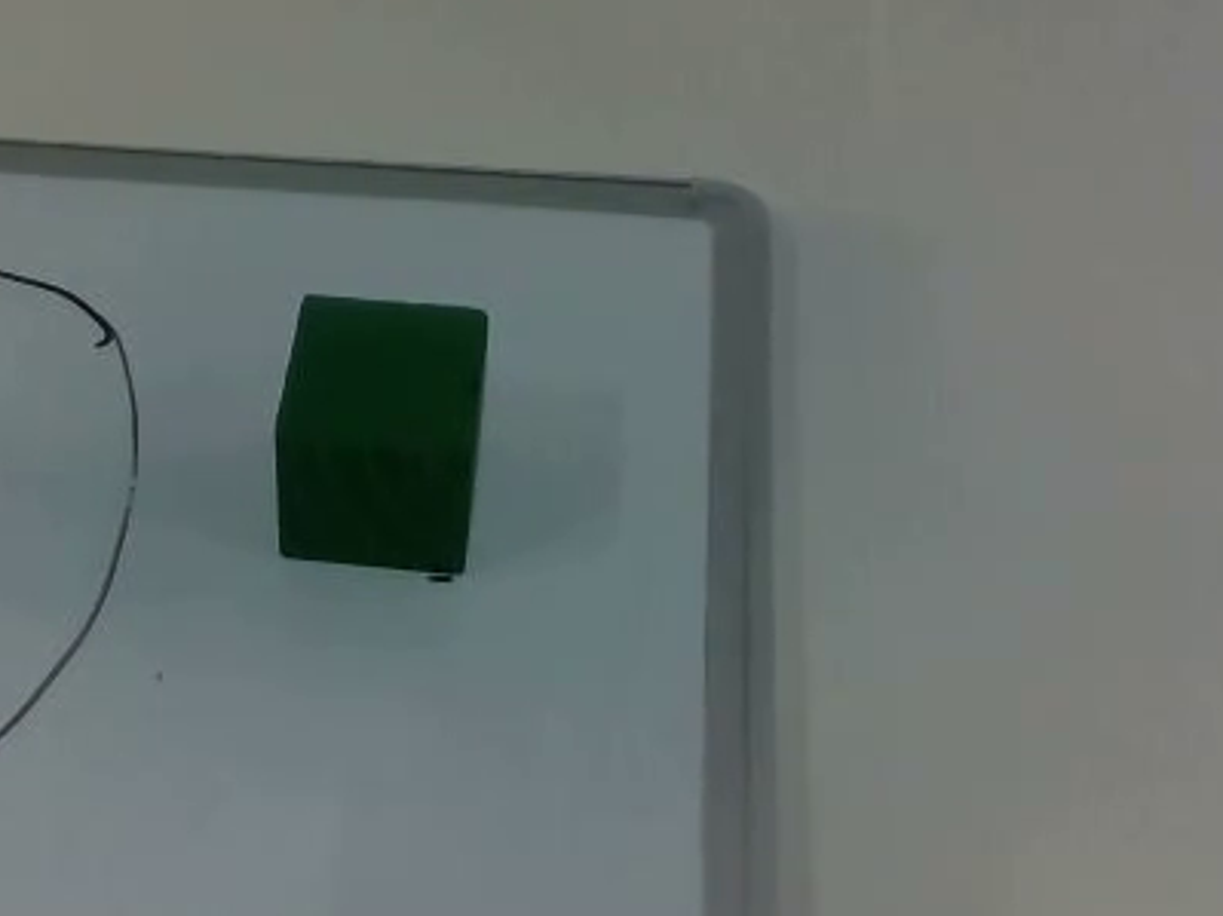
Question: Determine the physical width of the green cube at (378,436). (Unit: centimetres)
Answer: 5.0 centimetres, roughly.

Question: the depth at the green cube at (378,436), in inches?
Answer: The depth is 17.7 inches.

